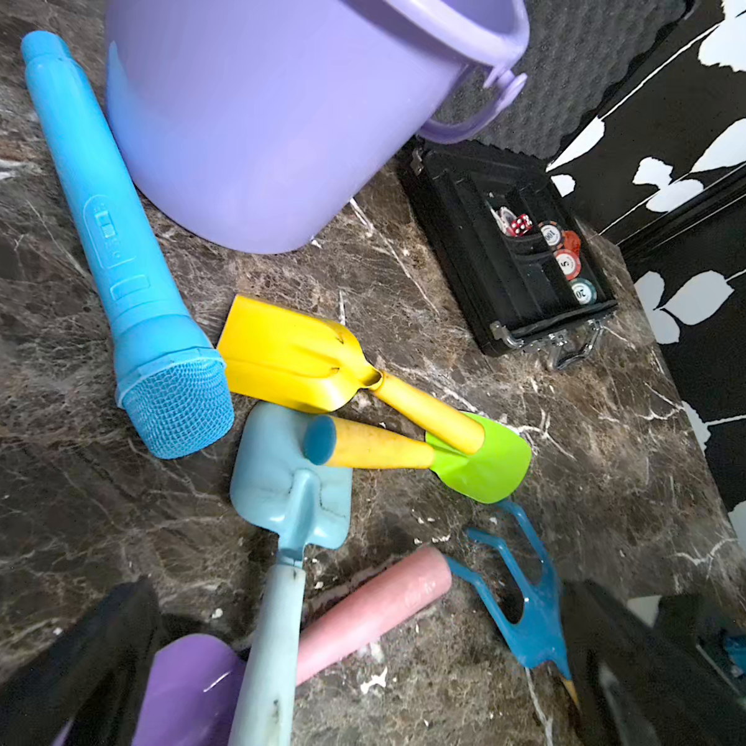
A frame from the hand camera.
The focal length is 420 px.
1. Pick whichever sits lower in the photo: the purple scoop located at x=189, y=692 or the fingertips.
The purple scoop located at x=189, y=692.
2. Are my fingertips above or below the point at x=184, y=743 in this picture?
Above.
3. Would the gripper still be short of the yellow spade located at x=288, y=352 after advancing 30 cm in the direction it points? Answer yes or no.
No.
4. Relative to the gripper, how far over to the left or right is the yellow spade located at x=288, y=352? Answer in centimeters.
Left: 4.0 cm.
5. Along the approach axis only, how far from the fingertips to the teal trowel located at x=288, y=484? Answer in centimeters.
9.8 cm.
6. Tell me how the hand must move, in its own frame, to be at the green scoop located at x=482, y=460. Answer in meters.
Right: 0.095 m, down: 0.118 m and forward: 0.189 m.
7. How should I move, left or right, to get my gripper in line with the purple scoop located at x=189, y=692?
Left.
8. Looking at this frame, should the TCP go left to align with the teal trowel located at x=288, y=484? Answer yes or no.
Yes.
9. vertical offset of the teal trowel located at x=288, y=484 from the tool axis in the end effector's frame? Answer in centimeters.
Down: 5.7 cm.
